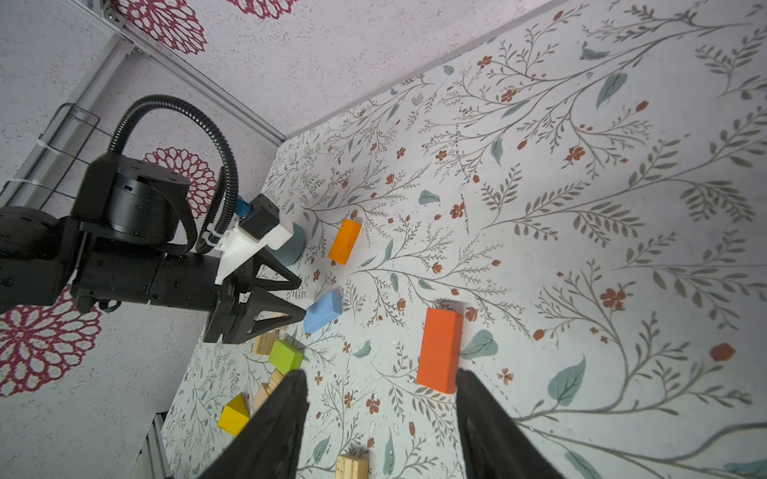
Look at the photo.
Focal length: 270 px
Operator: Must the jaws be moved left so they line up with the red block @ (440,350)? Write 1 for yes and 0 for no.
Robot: 0
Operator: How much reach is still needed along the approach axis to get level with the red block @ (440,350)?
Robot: 3.8 in
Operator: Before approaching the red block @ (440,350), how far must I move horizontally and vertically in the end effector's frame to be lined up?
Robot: right by 2.0 in and down by 3.8 in
